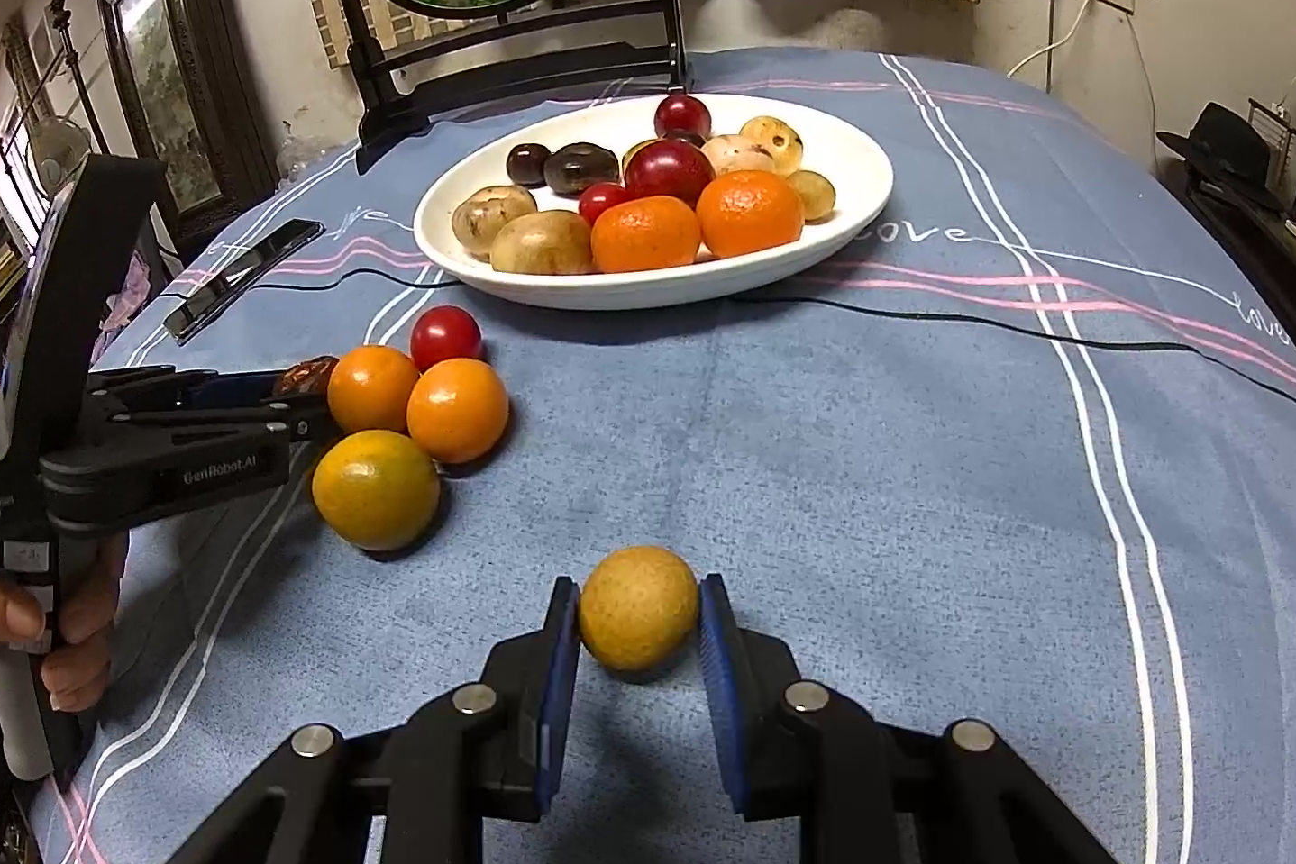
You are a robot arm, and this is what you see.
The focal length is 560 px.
width of the yellow-green fruit near (637, 598)?
I'd put it at 2.4 cm.

how far between the small tan round fruit near (772, 135) and the yellow oval fruit near (377, 488)
approx 26.2 cm

Of the white plate near (862, 176) and the yellow-green fruit near (637, 598), which one is farther from the camera?
The white plate, by depth.

Taking depth into account, what's the distance between the yellow-green fruit near (637, 598) and the white plate near (862, 176)?
Best guess: 24.9 cm.

What's nearer the camera in this picture, the yellow oval fruit near (377, 488) or the small tan round fruit near (772, 135)?
Should be the yellow oval fruit.

